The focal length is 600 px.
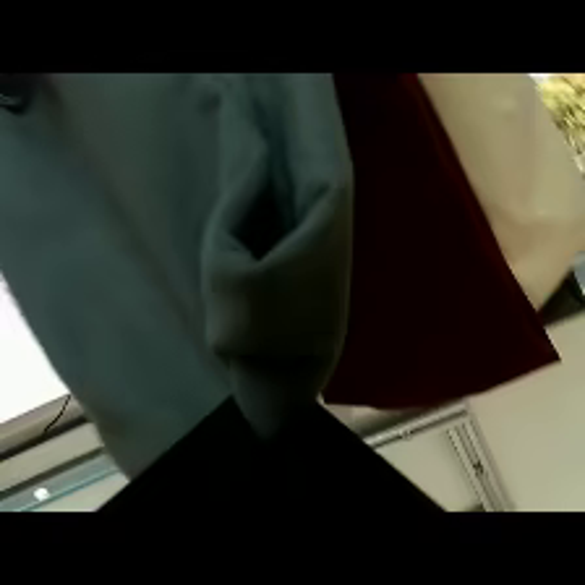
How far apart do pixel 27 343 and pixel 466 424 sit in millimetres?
362

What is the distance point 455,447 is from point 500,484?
58mm

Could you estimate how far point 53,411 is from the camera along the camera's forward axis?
0.487m

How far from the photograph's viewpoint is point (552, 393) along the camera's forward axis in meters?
0.496

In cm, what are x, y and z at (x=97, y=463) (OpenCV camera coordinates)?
(-13.2, 11.8, 50.7)

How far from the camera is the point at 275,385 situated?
0.132 meters

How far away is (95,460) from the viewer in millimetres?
506

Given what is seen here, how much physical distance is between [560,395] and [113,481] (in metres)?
0.382

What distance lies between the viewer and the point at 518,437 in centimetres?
50.9

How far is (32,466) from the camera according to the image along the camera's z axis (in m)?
0.505

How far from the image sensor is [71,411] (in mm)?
489

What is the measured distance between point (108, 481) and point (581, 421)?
40.4 centimetres

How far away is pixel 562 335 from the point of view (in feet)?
1.565

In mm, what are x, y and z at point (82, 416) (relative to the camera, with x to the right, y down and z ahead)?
(-141, 75, 491)

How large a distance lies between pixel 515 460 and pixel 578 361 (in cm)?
10.0

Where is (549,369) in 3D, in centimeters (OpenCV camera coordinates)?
(24.0, 3.6, 48.8)

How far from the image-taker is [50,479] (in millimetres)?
510
